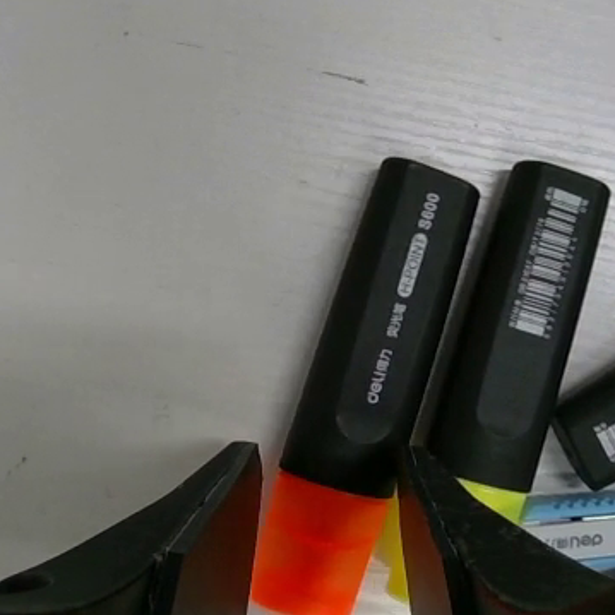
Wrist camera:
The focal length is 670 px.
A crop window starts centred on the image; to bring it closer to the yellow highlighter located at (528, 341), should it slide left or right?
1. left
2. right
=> 2
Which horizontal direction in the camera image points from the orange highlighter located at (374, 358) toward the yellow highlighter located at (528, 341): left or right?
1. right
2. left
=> 1
